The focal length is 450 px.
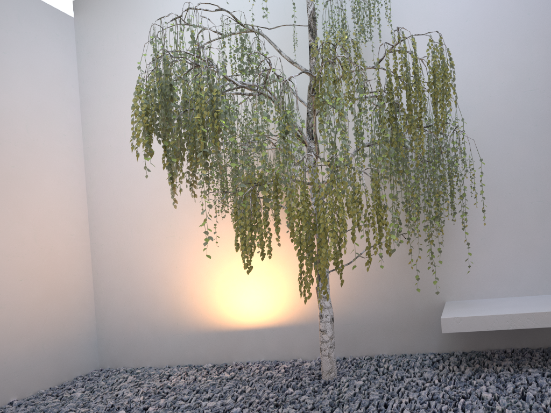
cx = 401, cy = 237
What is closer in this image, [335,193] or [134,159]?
[335,193]

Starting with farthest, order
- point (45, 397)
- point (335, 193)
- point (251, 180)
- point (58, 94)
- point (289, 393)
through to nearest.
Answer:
1. point (58, 94)
2. point (45, 397)
3. point (289, 393)
4. point (251, 180)
5. point (335, 193)

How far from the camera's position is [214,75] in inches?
91.6

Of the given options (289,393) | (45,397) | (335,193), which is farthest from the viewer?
(45,397)

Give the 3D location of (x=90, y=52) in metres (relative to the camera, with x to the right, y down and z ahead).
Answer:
(-2.87, -1.67, 4.11)

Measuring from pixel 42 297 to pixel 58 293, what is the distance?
0.50ft

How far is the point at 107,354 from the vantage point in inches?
163

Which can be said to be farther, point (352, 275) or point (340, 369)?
point (352, 275)

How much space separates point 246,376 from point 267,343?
0.42 m

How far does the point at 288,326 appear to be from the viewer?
3878 mm

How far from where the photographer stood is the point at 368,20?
3.40 metres

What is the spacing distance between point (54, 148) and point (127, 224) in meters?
0.84

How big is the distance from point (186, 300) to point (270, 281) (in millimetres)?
804

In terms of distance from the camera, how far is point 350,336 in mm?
3800

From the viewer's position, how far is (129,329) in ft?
13.4

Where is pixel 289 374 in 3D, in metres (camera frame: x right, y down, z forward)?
(-0.85, 1.05, 3.47)

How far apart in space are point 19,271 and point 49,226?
1.47ft

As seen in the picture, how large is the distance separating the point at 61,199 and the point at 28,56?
1166 mm

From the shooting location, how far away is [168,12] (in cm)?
399

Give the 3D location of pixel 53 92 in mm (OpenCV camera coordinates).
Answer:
(-3014, -1234, 3866)

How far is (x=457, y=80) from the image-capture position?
364 centimetres

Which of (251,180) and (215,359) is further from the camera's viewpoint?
(215,359)

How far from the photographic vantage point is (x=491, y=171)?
3615 millimetres
